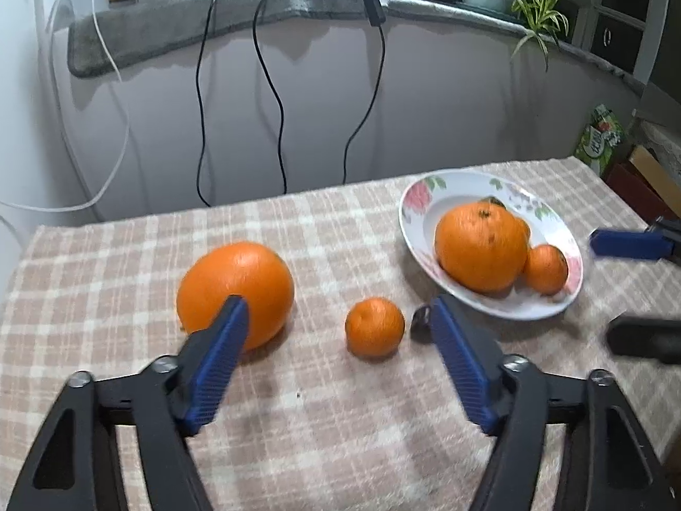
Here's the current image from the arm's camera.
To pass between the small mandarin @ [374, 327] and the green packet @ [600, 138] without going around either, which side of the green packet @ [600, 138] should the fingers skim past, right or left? Left.
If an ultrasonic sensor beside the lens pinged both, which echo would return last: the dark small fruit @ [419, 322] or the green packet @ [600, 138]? The green packet.
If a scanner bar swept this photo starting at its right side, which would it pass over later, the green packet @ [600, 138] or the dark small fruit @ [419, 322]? The dark small fruit.
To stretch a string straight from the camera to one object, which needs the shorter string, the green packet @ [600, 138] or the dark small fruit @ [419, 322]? The dark small fruit.
